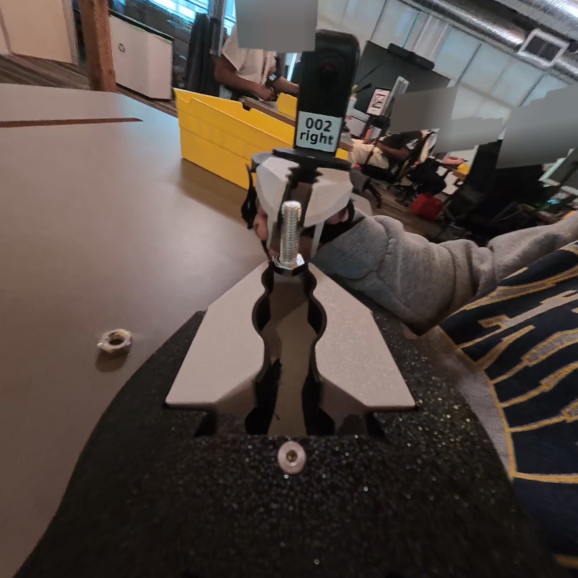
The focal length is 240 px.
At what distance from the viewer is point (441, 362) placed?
240 millimetres

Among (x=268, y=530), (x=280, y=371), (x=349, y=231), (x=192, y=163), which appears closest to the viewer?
(x=268, y=530)

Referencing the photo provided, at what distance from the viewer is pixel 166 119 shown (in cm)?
63.3

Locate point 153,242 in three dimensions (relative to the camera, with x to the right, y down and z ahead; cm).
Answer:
(-14.5, -5.0, 25.9)

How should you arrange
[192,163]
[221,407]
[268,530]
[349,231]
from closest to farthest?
1. [268,530]
2. [221,407]
3. [349,231]
4. [192,163]

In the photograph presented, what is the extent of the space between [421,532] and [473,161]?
115.19 inches

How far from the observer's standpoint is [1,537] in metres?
0.097

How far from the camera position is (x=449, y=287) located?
306 mm

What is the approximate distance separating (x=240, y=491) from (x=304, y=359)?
16.9cm

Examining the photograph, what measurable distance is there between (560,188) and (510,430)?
2.359 metres

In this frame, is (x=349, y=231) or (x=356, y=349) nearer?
(x=356, y=349)

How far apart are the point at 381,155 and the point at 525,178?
155.5cm

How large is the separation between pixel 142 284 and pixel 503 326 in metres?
0.327

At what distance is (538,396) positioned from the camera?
0.554ft

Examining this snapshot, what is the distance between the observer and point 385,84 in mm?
4439

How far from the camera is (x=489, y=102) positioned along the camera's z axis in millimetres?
4878

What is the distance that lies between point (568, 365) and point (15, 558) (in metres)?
0.307

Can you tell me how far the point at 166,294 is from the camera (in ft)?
0.700

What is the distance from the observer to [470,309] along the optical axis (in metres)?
0.255

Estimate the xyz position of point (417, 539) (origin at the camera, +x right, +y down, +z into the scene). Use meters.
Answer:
(0.021, 0.041, 0.040)

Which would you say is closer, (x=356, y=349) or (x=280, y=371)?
(x=356, y=349)

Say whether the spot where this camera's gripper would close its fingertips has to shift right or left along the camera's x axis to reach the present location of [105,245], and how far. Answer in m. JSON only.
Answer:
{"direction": "left", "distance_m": 0.175}

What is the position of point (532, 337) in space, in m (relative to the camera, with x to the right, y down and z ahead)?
(0.194, 0.039, 0.194)

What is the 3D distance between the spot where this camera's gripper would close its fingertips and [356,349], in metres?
0.084

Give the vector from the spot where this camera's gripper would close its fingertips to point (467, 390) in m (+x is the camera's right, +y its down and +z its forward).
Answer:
(0.153, 0.102, 0.056)

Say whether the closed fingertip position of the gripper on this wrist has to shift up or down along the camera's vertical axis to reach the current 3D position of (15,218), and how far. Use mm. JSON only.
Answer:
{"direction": "up", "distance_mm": 49}
